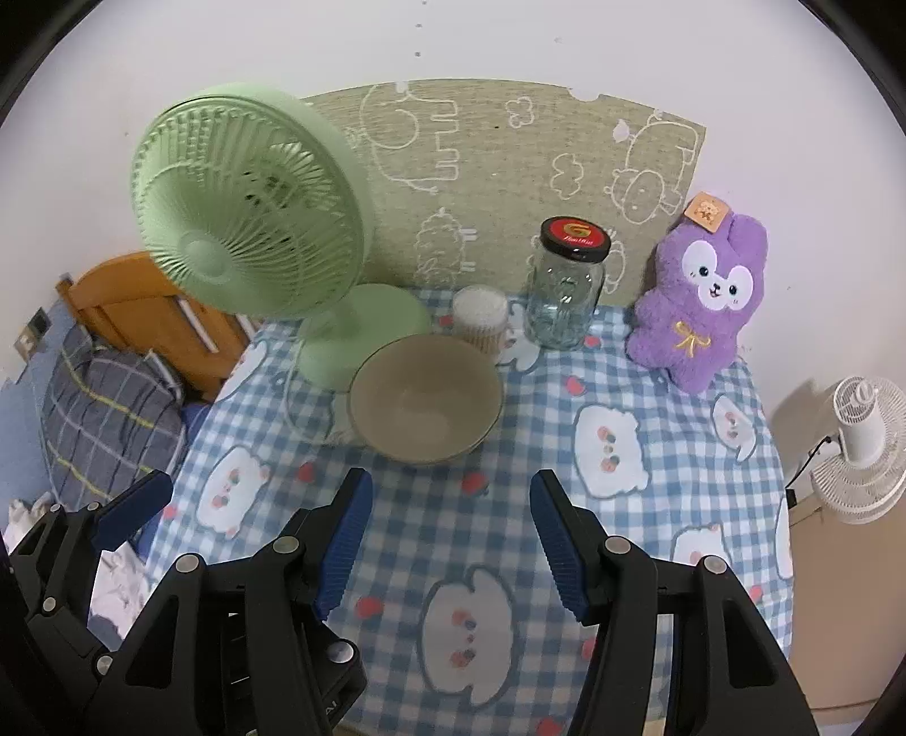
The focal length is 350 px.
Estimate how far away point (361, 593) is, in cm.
24.7
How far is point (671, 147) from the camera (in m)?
0.248
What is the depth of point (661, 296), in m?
0.328
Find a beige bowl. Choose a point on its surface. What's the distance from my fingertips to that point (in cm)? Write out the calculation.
Where the fingertips would meet: pixel (453, 485), depth ~ 12.9 cm
Beige bowl: pixel (426, 397), depth ~ 32.7 cm
Forward = object depth - fingertip depth = 32.7 - 12.9 = 19.8 cm
Right of the fingertips ~ -2.4 cm
Down from the fingertips ~ -2.9 cm
Straight-line distance = sqrt(forward**2 + right**2 + down**2) = sqrt(19.8**2 + (-2.4)**2 + (-2.9)**2) = 20.2 cm
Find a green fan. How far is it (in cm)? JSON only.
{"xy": [253, 200], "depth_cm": 15.5}
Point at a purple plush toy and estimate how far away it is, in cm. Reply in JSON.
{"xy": [709, 290], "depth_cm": 28.1}
